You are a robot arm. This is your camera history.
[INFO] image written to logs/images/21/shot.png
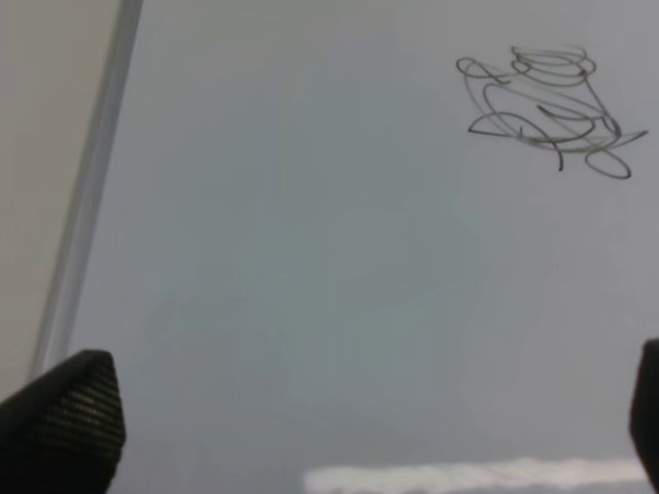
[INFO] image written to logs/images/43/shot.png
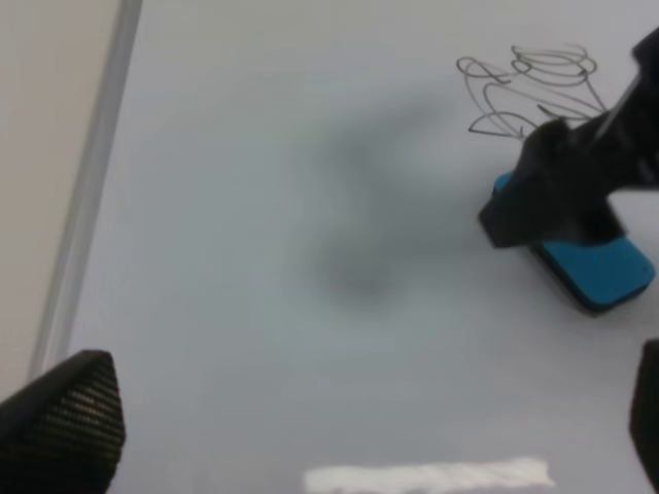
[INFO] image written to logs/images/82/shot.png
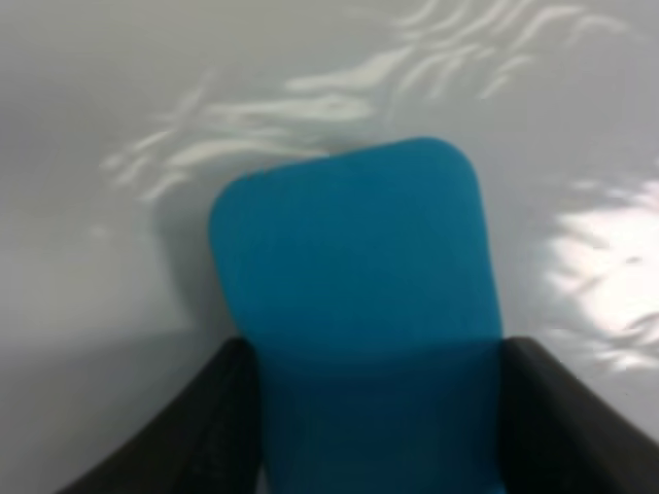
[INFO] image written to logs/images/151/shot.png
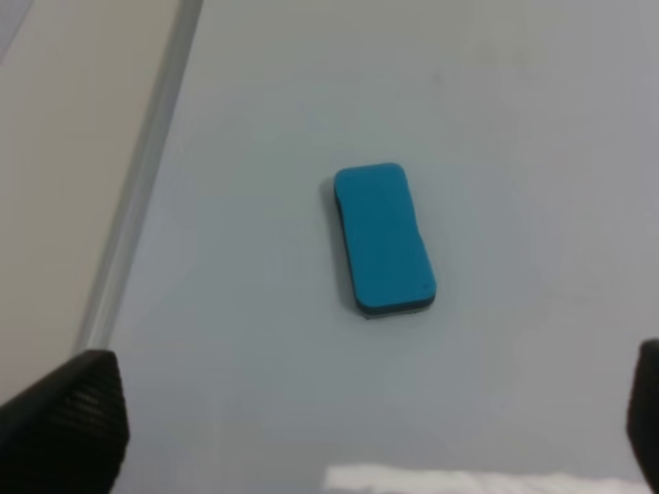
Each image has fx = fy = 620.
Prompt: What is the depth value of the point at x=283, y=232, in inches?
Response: about 16.1 inches

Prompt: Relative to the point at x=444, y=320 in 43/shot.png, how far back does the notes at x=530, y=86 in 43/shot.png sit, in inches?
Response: about 4.3 inches

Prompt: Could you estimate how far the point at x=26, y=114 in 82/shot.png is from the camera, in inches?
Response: about 4.4 inches

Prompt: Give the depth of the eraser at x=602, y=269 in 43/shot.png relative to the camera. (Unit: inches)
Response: about 14.8 inches

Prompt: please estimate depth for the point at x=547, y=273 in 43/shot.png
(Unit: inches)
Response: about 15.1 inches

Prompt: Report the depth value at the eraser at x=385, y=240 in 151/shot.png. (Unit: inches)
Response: about 14.7 inches

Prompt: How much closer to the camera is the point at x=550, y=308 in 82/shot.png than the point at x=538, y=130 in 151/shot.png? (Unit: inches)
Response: 12.9 inches

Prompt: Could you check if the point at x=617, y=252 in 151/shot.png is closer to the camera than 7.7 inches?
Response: no

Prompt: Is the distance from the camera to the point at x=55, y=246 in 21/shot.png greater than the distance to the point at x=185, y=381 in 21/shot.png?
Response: yes

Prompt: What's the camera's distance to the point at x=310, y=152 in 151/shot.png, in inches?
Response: about 17.6 inches

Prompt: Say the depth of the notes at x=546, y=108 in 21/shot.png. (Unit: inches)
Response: about 18.2 inches

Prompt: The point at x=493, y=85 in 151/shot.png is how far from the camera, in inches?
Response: about 18.7 inches

